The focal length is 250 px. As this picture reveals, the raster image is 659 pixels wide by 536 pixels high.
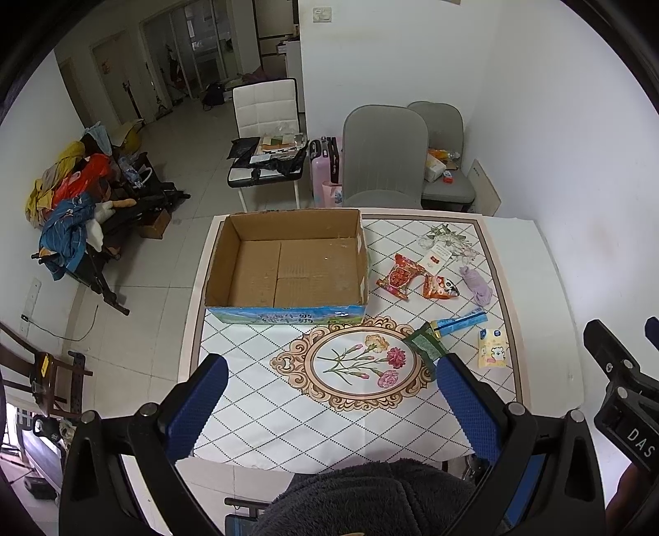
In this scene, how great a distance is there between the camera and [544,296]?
1.913 ft

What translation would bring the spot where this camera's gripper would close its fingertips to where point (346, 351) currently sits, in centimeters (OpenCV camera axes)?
(3.2, 11.9, 40.2)

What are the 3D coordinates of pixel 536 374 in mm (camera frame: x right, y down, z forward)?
(553, 251, 478)

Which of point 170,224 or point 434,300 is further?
point 170,224

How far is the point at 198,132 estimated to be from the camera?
93.86 inches

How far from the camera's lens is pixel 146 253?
153.1 cm

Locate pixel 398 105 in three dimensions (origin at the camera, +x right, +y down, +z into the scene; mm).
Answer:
(379, -989, 1140)

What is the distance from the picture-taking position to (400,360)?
521mm

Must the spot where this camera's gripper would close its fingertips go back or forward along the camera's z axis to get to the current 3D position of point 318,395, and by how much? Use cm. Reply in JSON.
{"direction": "forward", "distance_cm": 35.7}

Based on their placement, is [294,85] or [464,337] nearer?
[464,337]

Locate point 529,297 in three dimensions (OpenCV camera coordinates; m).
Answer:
(0.588, 0.051, 0.582)

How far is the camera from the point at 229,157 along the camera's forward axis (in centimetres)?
133.1

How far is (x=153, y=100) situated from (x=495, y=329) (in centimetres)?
508.7

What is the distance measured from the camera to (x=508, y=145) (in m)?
0.824

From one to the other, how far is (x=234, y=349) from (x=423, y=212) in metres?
0.649

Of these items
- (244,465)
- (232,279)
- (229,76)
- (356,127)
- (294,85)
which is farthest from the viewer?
(229,76)

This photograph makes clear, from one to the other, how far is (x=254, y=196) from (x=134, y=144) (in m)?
2.561

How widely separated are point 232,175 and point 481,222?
1253mm

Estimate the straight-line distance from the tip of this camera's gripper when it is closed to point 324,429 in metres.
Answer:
0.419

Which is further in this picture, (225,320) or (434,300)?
(434,300)

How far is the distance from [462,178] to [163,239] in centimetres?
208.2

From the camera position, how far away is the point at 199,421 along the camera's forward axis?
79 millimetres

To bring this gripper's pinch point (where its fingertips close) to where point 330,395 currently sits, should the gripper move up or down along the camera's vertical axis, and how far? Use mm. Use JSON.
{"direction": "down", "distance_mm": 202}

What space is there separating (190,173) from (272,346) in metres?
2.195

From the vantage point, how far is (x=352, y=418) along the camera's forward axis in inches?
18.24

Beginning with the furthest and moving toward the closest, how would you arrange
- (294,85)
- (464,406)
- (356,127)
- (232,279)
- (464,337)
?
(294,85) → (356,127) → (232,279) → (464,337) → (464,406)

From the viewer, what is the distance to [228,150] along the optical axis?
2109mm
